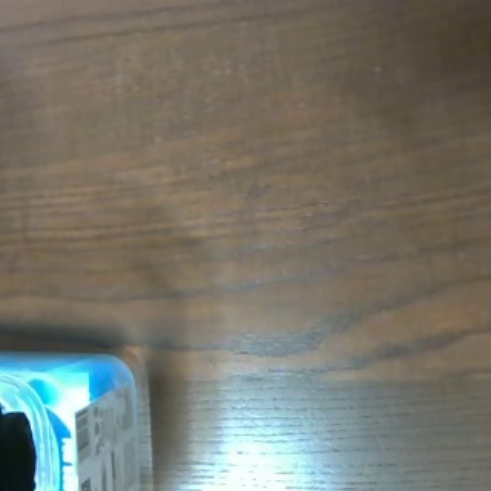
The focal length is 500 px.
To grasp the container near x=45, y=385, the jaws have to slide left.
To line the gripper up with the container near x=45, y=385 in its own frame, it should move 10.4 cm to the left and 6.5 cm down.
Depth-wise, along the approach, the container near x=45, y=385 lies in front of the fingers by 10.7 cm.
